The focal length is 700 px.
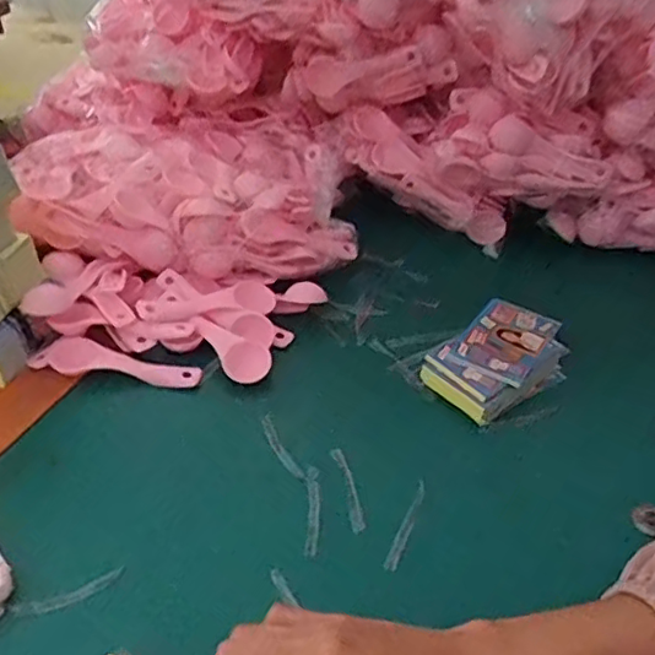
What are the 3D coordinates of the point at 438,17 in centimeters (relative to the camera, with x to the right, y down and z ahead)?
(9.3, -25.9, 58.3)

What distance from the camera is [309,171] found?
2.152 ft

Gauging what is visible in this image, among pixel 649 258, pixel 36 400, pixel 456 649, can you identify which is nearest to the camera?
pixel 456 649

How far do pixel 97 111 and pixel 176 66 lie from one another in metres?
0.12

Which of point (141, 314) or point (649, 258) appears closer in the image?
point (141, 314)

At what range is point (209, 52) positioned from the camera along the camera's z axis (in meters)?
0.66

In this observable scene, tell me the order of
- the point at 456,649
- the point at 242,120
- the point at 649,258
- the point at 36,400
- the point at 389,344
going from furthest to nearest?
1. the point at 242,120
2. the point at 649,258
3. the point at 389,344
4. the point at 36,400
5. the point at 456,649

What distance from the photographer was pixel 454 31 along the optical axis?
58.5cm

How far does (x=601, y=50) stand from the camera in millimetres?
561

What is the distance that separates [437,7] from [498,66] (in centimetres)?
7.0

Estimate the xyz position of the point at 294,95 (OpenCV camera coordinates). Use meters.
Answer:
(-0.032, -0.232, 0.695)

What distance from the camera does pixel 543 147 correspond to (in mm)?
601

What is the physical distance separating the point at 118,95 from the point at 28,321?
0.946 ft

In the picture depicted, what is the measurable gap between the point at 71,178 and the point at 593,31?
435mm

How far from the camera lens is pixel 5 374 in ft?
1.69

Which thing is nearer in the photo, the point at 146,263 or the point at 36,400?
the point at 36,400

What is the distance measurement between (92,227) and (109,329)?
0.09m

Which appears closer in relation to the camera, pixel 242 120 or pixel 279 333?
pixel 279 333

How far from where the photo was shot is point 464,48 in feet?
1.96

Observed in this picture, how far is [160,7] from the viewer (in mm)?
634

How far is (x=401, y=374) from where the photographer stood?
54.3 cm

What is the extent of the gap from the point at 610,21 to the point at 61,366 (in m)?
0.48

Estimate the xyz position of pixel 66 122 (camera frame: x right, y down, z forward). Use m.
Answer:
(-0.275, -0.217, 0.734)
